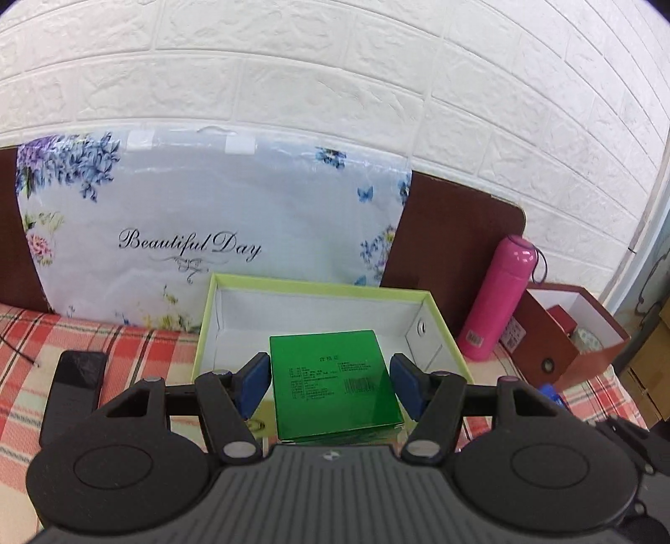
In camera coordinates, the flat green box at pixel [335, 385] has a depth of 13.4 cm.
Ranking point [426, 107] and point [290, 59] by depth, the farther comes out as point [426, 107].
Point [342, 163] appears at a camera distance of 30.4 cm.
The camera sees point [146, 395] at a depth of 8.1 cm.
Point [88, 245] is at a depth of 29.0 cm.
